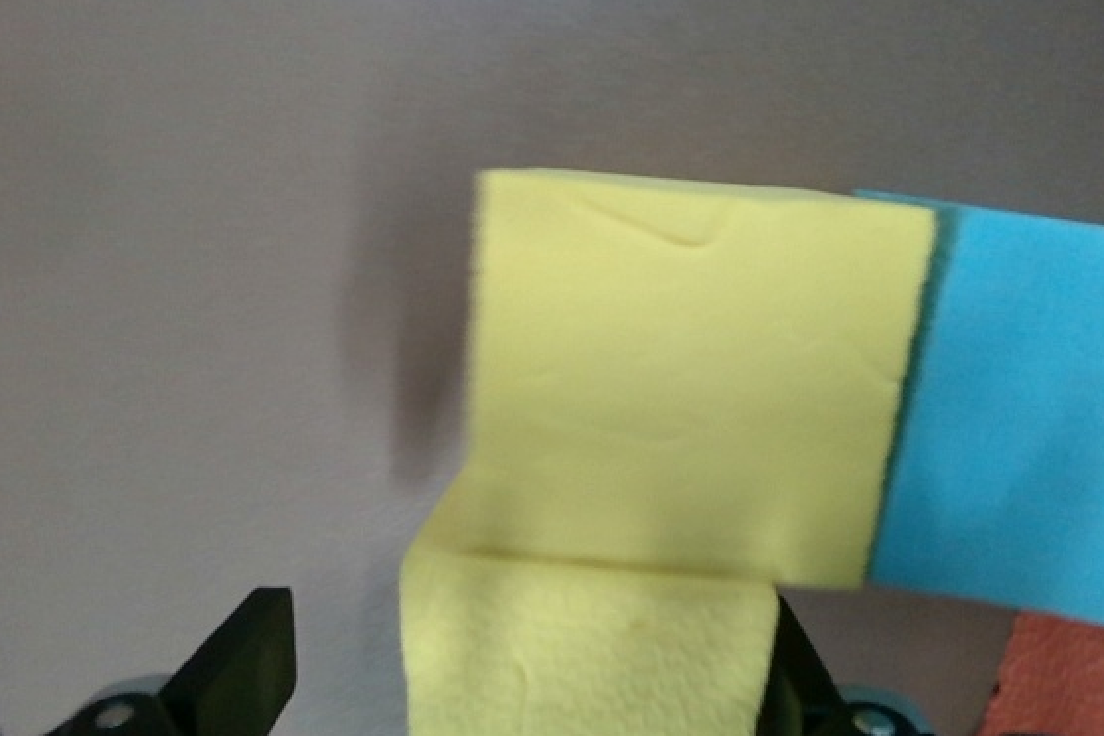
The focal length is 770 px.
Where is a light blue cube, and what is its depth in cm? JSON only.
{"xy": [1045, 427], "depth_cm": 11.2}
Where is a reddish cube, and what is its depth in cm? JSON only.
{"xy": [1097, 703], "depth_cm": 14.9}
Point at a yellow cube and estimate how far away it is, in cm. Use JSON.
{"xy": [583, 691], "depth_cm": 12.1}
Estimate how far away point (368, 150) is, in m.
0.17
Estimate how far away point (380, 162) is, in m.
0.17
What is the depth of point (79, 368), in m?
0.18
